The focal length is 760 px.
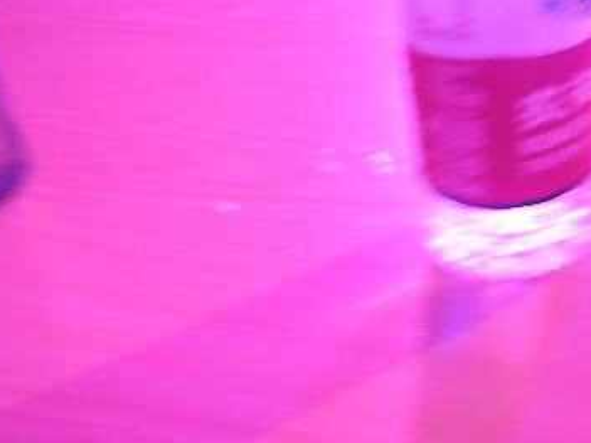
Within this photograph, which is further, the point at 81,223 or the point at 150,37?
the point at 150,37

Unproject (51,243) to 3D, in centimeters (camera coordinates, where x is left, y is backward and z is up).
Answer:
(11.6, -37.0, -1.1)

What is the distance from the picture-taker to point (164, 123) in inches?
17.44

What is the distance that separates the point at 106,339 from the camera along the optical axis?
0.304 metres

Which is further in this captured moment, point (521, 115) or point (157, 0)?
point (157, 0)

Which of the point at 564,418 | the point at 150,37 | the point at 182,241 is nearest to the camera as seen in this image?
the point at 564,418

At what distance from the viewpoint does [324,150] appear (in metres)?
0.380

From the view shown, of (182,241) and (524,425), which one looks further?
(182,241)

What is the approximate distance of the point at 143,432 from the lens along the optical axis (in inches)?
10.25

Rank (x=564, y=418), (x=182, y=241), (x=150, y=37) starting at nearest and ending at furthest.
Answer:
(x=564, y=418)
(x=182, y=241)
(x=150, y=37)

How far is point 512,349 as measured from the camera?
0.826 ft

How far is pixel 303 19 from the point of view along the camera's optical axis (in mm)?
516

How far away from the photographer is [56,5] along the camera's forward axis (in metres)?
0.658

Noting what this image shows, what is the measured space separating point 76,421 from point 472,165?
0.538ft

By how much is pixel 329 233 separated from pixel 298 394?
89 millimetres

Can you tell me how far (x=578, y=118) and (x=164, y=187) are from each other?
0.212m

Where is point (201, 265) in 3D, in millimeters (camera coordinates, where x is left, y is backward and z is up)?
(40, -328, -19)

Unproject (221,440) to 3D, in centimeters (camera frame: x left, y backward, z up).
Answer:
(2.5, -25.0, -7.3)

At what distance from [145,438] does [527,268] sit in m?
0.147

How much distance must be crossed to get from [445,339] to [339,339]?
0.038 m

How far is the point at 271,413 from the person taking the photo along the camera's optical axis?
0.832 ft

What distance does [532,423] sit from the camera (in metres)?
0.227

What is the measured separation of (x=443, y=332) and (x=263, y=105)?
0.684 feet
